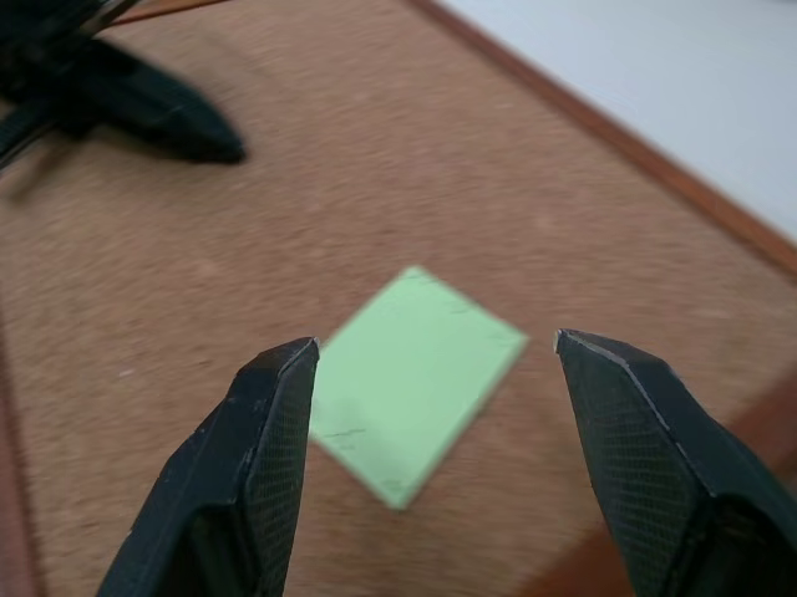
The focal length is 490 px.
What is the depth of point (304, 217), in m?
0.208
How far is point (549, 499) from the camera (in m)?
0.143
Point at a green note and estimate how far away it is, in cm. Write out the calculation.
Location: (407, 372)
Endpoints: (337, 332), (465, 427)
Span in the image = √((465 - 337)² + (427 - 332)²) = 159 px
Actual span ≈ 5.4 cm
Distance = focal length × actual span / span in the image = 490 × 5.4 / 159 = 16.6 cm
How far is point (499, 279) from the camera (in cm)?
19.2
